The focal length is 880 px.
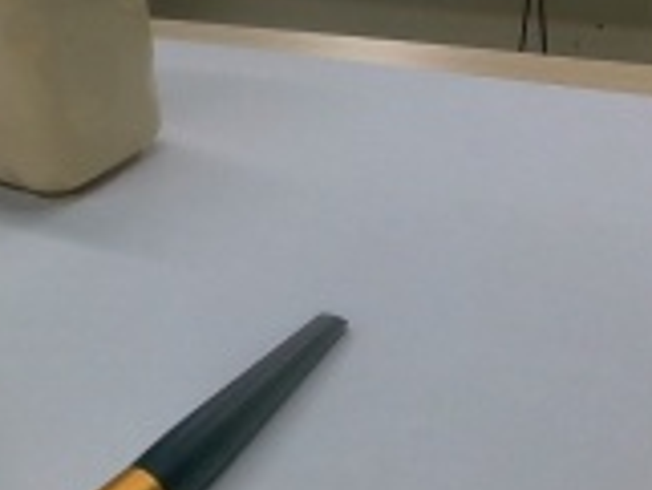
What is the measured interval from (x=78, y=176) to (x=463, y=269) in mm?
171

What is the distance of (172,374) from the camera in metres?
0.272

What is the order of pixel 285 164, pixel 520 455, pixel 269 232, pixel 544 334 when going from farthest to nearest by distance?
1. pixel 285 164
2. pixel 269 232
3. pixel 544 334
4. pixel 520 455

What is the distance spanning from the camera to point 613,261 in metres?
0.322

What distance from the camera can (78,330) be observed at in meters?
0.295

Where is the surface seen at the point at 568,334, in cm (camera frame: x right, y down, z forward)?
(7.4, 2.8, 28.6)

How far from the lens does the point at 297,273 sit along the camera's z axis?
0.322 meters

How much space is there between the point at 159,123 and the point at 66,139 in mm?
59

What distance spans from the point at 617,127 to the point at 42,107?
0.835 feet

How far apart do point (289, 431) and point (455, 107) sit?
0.795 feet

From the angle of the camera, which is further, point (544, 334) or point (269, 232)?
point (269, 232)

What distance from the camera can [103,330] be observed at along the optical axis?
294 mm

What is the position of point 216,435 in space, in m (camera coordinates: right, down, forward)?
(-0.030, 0.051, 0.235)

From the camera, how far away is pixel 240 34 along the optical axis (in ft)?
2.114

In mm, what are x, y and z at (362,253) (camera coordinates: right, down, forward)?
(12, 3, 333)

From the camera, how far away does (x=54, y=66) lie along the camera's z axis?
0.351 m

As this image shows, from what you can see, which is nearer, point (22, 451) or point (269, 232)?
point (22, 451)

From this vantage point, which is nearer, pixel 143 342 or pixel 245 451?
pixel 245 451

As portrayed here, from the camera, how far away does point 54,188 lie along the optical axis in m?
0.374

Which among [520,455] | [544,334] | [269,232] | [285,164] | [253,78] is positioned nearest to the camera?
[520,455]

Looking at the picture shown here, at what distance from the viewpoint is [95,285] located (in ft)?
1.044

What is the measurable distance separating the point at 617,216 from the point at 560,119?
0.092 m

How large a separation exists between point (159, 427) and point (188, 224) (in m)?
0.122
